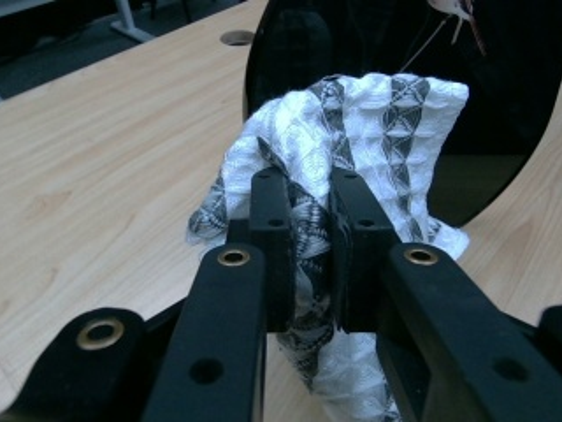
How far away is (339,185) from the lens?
0.323ft

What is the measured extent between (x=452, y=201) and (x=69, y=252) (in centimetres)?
26.6

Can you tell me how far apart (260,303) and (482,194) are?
235 millimetres

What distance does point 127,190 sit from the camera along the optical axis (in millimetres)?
308

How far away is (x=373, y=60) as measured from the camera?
195 millimetres

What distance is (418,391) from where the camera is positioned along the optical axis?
0.07 meters

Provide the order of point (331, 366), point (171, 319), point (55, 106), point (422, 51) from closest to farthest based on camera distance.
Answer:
point (171, 319)
point (331, 366)
point (422, 51)
point (55, 106)

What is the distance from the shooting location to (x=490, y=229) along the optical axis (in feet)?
0.93

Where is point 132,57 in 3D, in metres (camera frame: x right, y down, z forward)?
(-0.183, -0.190, 0.467)

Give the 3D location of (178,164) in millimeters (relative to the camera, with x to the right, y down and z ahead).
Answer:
(-89, -40, 331)

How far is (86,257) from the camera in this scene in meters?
0.26

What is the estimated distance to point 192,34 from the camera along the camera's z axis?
0.51 meters

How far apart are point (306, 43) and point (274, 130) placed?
3.26 inches

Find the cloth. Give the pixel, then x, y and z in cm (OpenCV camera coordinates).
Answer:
[371, 115], at (2.8, -3.0, 12.0)

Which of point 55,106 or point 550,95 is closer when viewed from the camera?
point 550,95

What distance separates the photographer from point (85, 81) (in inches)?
16.74

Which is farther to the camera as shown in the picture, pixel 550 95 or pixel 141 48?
pixel 141 48

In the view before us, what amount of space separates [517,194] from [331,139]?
0.26 meters
